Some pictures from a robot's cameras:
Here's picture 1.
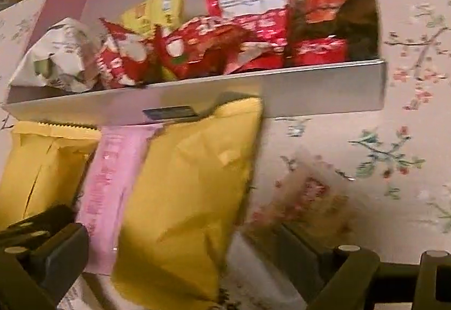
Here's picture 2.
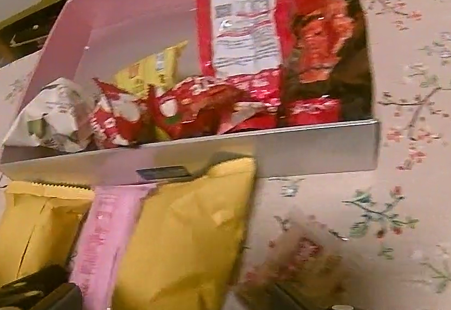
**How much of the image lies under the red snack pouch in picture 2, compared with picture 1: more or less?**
less

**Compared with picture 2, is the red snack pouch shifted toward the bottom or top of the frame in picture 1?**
top

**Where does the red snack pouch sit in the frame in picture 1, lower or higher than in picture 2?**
higher

